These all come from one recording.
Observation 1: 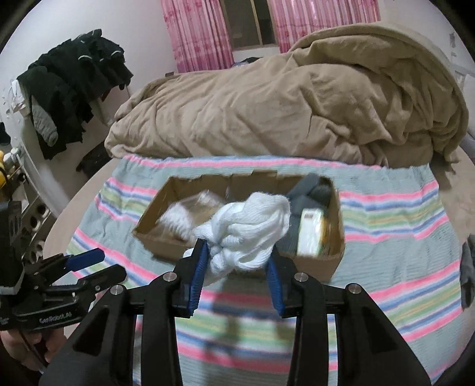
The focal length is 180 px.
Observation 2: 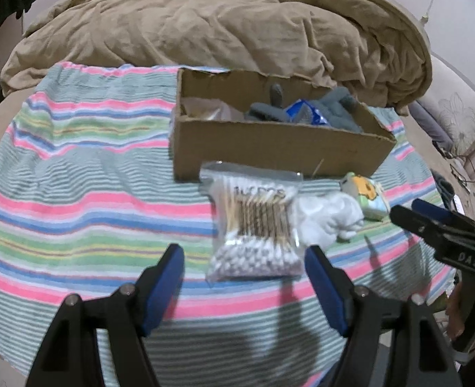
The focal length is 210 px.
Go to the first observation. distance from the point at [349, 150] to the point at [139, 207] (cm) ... 46.9
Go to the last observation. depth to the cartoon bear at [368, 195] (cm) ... 19.1
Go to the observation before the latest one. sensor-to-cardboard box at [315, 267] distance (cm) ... 15.7
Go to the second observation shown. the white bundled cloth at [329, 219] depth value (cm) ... 14.9
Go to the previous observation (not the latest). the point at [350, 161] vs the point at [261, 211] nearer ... point at [261, 211]
